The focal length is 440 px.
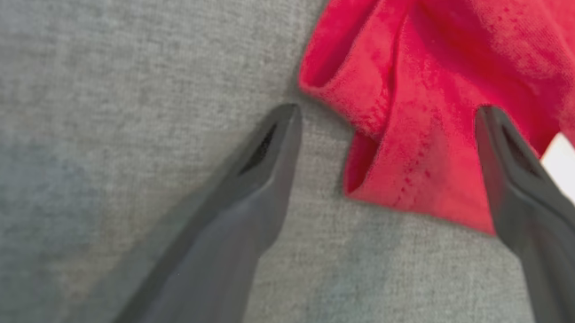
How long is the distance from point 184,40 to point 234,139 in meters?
0.022

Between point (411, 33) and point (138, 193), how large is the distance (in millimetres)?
72

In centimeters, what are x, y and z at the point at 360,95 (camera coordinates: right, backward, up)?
(1.7, -9.8, 1.5)

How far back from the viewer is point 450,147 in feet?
0.368

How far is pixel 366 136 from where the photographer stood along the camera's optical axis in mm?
107

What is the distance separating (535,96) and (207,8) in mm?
91

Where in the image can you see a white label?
(569, 171)

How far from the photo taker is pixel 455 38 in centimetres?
10.6

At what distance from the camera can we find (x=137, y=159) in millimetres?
87

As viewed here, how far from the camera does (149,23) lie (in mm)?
84

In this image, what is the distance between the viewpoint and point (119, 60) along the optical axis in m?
0.083

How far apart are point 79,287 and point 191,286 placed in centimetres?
2.7

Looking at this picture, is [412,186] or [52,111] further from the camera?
[412,186]

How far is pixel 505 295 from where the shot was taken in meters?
0.140

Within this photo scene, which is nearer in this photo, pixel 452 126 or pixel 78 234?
pixel 78 234

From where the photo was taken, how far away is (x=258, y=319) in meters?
0.102

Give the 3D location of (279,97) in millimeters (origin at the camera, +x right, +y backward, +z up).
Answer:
(-2, -96, 14)
